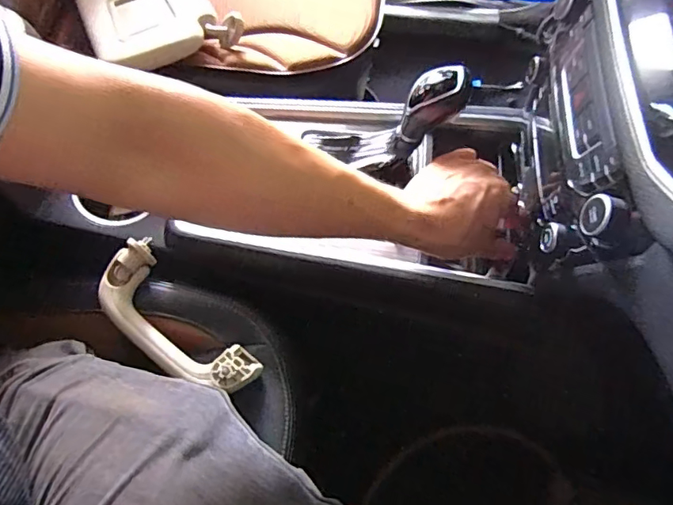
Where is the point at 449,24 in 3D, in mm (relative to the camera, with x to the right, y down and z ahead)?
(256, -518, 1153)

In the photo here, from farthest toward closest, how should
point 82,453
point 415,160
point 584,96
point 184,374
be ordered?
point 415,160 → point 184,374 → point 584,96 → point 82,453

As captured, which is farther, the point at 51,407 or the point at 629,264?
the point at 51,407

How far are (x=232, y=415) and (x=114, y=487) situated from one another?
10.3 centimetres

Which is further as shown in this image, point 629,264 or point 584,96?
point 584,96

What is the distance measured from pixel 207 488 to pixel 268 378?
157 millimetres

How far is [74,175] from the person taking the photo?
0.998ft

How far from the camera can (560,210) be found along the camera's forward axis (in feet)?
1.468

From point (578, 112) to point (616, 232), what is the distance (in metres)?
0.119

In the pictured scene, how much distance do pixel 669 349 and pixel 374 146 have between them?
1.185 feet

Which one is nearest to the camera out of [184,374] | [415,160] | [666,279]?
[666,279]

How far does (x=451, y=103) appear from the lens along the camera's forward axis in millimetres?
490

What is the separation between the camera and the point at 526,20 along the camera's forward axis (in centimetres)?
112.2

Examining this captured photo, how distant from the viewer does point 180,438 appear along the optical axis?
38.3 cm

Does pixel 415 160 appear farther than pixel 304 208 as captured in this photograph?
Yes

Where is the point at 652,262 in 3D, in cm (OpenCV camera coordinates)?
(21.0, 0.7, 33.8)

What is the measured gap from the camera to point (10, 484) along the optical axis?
347 mm

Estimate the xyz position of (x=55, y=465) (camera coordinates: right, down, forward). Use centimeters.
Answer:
(-20.9, 15.8, 37.7)

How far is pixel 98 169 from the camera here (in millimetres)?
308

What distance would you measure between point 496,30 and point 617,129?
0.884 meters

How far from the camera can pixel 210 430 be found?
403 mm

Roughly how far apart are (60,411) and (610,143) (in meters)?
0.473

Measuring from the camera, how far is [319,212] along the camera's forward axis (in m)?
0.412
